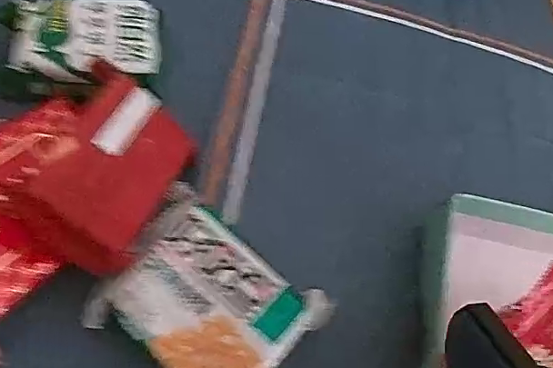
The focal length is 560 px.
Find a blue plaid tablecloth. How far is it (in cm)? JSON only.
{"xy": [397, 107], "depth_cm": 26.1}
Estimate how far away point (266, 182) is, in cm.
23.5
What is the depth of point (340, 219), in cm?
23.1
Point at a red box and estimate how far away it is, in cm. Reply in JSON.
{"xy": [115, 180], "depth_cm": 18.7}
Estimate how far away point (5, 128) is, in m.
0.202
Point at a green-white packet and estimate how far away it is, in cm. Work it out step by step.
Pixel: (78, 44)
Edge pixels: (9, 48), (160, 46)
Size in the image = sqrt((160 - 9)**2 + (48 - 46)**2) = 151 px
True size ~ 6.6 cm
Distance from the camera = focal length * true size / size in the image = 560 * 6.6 / 151 = 24.5 cm
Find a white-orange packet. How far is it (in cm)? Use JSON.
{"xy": [215, 325], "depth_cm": 18.1}
